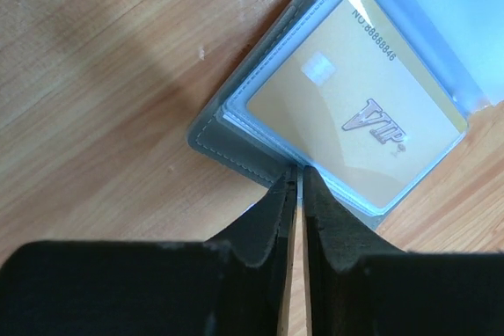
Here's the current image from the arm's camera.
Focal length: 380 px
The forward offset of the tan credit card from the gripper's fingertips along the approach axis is 14 millimeters.
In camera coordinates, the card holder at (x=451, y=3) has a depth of 136 millimeters.
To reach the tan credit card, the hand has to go right.
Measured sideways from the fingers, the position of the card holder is 55 millimeters to the right.
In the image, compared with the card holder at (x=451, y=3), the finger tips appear lower.
